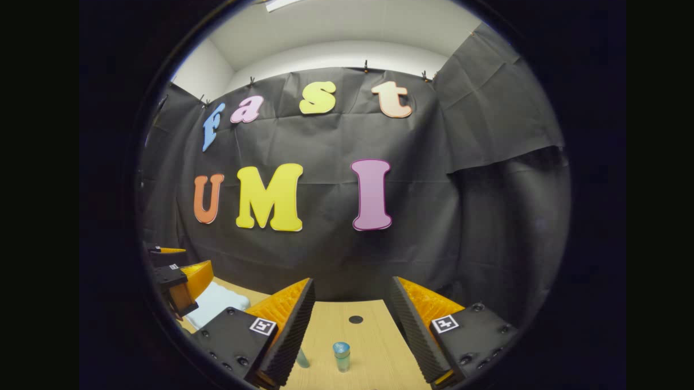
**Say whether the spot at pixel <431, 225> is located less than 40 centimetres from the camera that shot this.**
No.

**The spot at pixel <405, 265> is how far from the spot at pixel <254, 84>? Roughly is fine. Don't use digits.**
One hundred thirty-three centimetres.

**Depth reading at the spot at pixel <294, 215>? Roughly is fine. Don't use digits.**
Seventy-seven centimetres.

